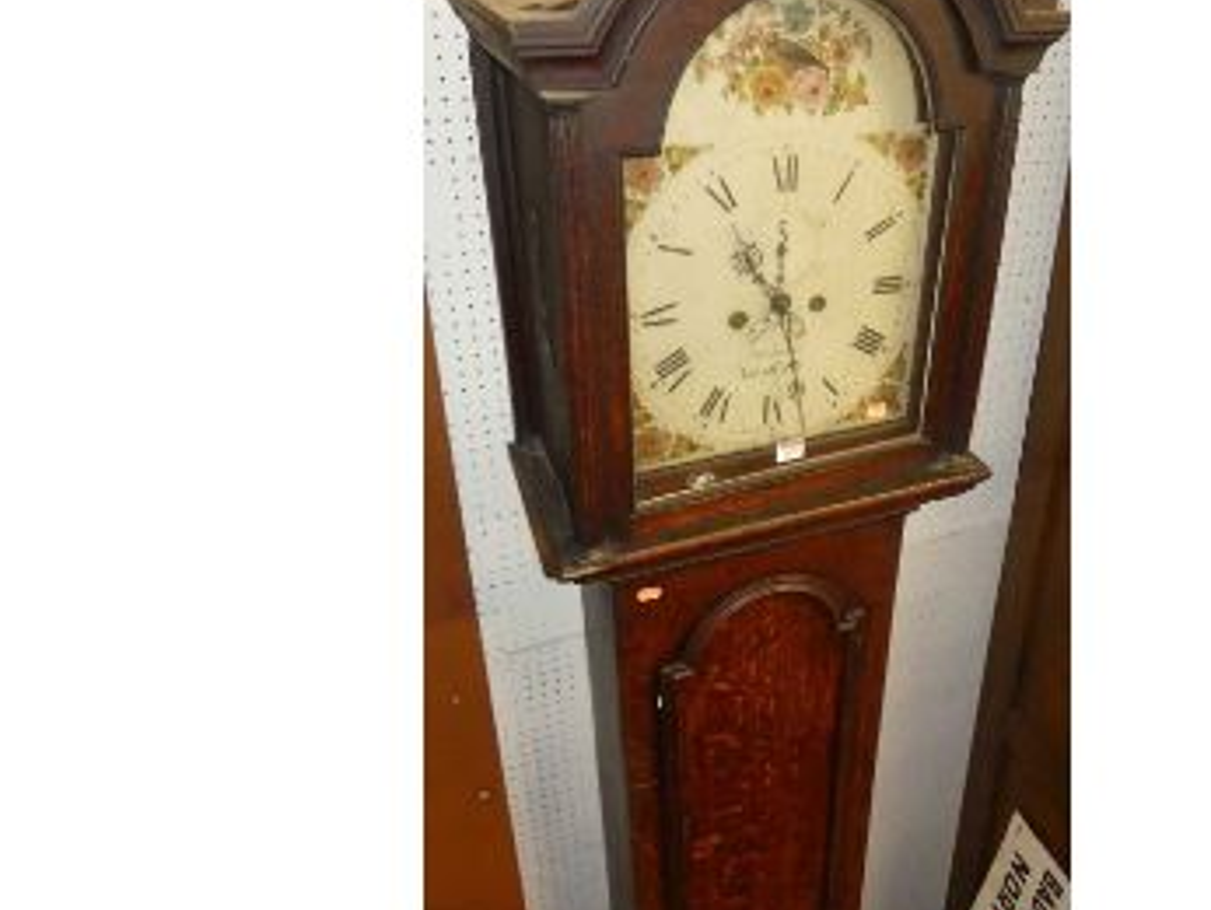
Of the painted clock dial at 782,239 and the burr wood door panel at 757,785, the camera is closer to the painted clock dial.
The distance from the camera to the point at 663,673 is 151 cm.
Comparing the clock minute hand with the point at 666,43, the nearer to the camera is the point at 666,43.
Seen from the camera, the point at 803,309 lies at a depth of 136 cm.
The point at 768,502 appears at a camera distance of 141 cm.
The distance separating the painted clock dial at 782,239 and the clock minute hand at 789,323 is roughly 9 cm.
